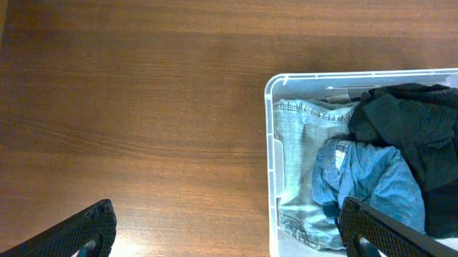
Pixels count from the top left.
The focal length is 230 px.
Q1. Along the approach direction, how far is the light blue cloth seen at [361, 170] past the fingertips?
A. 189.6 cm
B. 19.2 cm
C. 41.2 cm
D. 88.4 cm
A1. B. 19.2 cm

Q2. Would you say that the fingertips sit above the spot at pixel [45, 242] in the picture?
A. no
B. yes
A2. B. yes

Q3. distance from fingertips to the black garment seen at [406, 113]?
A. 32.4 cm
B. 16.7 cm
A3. A. 32.4 cm

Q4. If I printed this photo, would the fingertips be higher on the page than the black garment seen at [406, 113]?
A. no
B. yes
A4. A. no

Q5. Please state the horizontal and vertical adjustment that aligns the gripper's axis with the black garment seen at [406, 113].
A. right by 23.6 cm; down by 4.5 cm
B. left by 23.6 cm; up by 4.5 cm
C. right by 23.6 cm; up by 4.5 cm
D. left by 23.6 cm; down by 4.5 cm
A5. A. right by 23.6 cm; down by 4.5 cm

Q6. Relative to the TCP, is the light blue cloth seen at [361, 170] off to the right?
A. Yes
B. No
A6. A. Yes

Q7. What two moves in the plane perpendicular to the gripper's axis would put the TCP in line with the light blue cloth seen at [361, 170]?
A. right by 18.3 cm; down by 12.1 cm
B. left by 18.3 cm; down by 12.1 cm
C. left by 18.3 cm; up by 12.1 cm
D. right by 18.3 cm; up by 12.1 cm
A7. A. right by 18.3 cm; down by 12.1 cm

